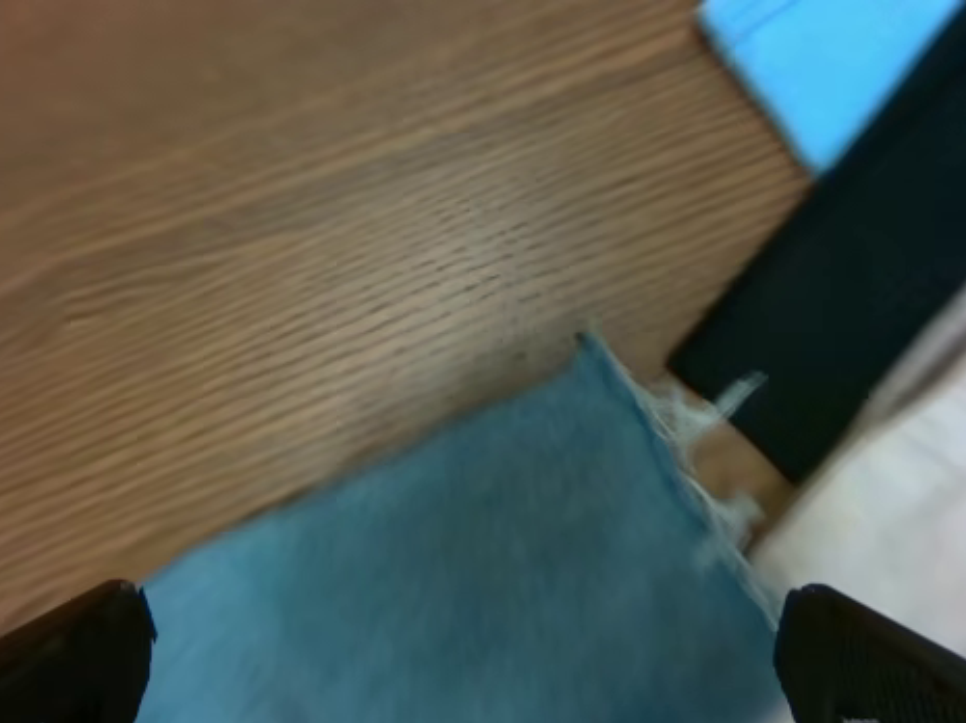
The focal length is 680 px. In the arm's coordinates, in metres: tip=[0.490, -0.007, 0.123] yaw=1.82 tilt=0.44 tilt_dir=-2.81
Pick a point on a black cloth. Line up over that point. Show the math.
Black cloth: at (900, 221)
Going straight down, the gripper lands at: (479, 482)
Offset right in the image ≈ 0.125 m
Offset up in the image ≈ 0.081 m
Image right, in the arm's axes = (cos(yaw), sin(yaw)) = (cos(1.82), sin(1.82)) = (-0.247, 0.969)
Image up, in the arm's axes = (-sin(yaw), cos(yaw)) = (-0.969, -0.247)
Move = offset right × image right + offset up × image up = 0.125 × (-0.247, 0.969) + 0.081 × (-0.969, -0.247) = (-0.109, 0.101) m
New position = tip + move = (0.490, -0.007) + (-0.109, 0.101) = (0.381, 0.094) m
Distance to move = √((-0.109)² + 0.101²) = 0.149 m
Lined up to begin with (within 0.02 m)? 0.149 ≥ 0.02, so no
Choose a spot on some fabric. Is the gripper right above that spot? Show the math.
Fabric: at (491, 599)
Going straight down, the gripper lands at: (479, 482)
Offset right in the image ≈ 0.005 m
Offset up in the image ≈ -0.037 m
Image right, in the arm's axes = (cos(yaw), sin(yaw)) = (cos(1.82), sin(1.82)) = (-0.247, 0.969)
Image up, in the arm's axes = (-sin(yaw), cos(yaw)) = (-0.969, -0.247)
Move = offset right × image right + offset up × image up = 0.005 × (-0.247, 0.969) + (-0.037) × (-0.969, -0.247) = (0.035, 0.014) m
New position = tip + move = (0.490, -0.007) + (0.035, 0.014) = (0.525, 0.007) m
Distance to move = √(0.035² + 0.014²) = 0.038 m
Lined up (within 0.02 m)? 0.038 ≥ 0.02, so no
